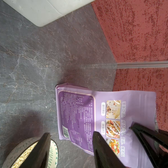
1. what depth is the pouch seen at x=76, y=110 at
9.2 inches.
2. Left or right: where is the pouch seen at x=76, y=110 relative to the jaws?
Looks like right.
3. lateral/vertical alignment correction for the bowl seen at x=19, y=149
Shift it 3.5 inches left and 3.1 inches down.
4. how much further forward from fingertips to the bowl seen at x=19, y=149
1.3 inches more.
